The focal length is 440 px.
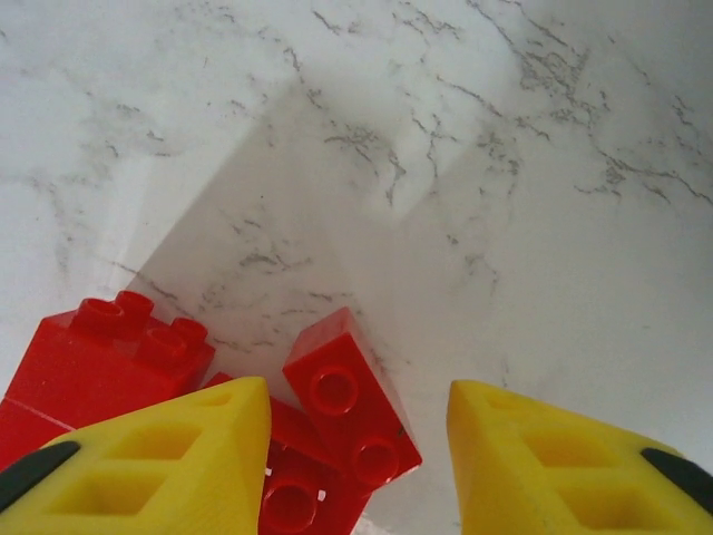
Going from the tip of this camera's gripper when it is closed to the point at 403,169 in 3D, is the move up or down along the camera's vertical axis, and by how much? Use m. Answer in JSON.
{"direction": "up", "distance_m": 0.057}

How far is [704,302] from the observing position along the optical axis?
128mm

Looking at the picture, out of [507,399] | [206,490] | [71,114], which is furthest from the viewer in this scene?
[71,114]

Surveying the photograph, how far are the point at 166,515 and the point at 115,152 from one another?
0.338 ft

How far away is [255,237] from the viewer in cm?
12.3

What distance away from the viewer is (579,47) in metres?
0.123

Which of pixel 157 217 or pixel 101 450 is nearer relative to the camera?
pixel 101 450

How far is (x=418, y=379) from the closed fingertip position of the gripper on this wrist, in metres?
0.036

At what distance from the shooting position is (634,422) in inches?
5.07

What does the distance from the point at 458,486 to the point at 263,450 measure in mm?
41

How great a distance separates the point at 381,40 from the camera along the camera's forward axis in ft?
0.397

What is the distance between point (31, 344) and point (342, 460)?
0.229 ft

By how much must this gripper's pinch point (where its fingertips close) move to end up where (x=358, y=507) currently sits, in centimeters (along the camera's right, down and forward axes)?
(0.0, 2.9, 0.9)

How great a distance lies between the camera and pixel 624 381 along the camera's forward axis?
128 millimetres

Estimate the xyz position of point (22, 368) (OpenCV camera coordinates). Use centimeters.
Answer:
(-7.0, 2.2, 9.1)

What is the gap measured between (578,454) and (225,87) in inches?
4.68

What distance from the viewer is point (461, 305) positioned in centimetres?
12.6

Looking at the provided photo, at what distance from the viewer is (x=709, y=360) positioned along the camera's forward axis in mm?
128

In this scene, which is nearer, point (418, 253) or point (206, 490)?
point (206, 490)

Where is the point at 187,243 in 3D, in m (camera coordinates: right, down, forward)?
(-0.047, -0.006, 0.123)

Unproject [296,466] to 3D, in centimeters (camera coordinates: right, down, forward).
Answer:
(-1.4, 4.9, 10.5)

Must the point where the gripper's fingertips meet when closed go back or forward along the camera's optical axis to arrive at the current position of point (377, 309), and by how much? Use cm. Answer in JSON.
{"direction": "forward", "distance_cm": 3.0}

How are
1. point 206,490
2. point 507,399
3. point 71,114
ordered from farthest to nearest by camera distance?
point 71,114 → point 507,399 → point 206,490

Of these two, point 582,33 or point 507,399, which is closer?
point 507,399

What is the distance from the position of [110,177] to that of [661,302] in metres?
0.162

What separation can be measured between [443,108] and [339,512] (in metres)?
0.109

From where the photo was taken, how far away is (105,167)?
12.1 centimetres
